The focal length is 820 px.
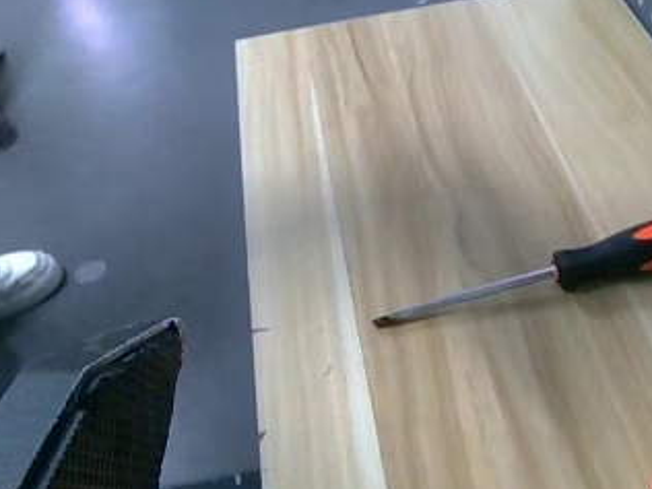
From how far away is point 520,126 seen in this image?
51.6 cm

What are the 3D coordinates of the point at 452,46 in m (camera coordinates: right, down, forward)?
(0.093, -0.144, 0.594)

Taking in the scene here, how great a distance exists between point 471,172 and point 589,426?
188 millimetres

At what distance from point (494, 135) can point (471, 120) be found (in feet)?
0.072

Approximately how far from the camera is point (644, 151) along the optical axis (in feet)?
1.569

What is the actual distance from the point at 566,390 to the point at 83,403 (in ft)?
1.072

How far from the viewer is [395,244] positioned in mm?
457

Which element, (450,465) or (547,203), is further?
(547,203)

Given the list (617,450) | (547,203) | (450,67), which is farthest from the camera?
(450,67)

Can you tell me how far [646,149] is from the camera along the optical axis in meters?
0.479

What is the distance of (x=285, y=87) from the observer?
0.589 metres

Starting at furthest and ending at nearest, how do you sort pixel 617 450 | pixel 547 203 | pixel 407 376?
pixel 547 203 → pixel 407 376 → pixel 617 450

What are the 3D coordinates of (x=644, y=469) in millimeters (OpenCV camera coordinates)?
(136, 96, 333)

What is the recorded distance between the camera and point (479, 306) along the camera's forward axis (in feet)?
1.358

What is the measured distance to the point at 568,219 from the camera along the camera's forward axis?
0.449 m

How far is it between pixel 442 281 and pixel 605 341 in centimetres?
9.1

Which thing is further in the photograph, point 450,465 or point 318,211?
point 318,211

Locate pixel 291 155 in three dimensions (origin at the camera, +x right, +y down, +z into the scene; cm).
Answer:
(-2.1, -5.7, 53.2)

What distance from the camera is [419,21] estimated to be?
2.053ft

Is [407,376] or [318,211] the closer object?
[407,376]

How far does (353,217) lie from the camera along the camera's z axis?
1.574 feet

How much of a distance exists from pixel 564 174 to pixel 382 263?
0.125 meters

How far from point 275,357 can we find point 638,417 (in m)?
0.177
